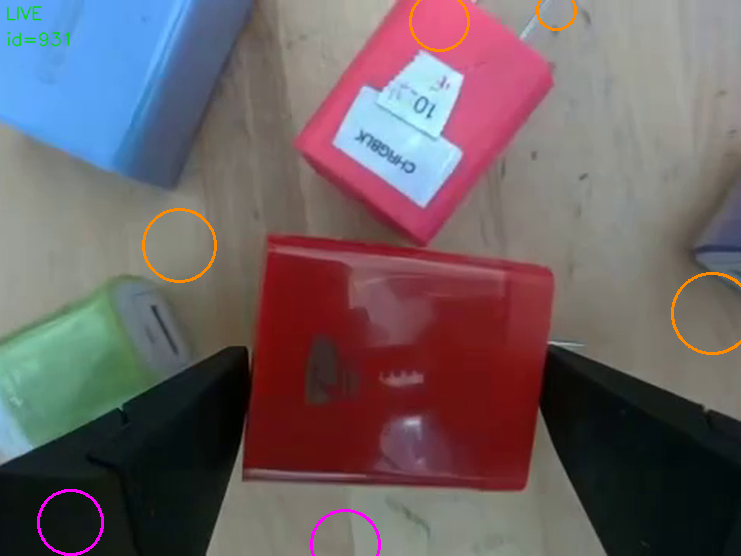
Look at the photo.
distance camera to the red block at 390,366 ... 8.6 cm
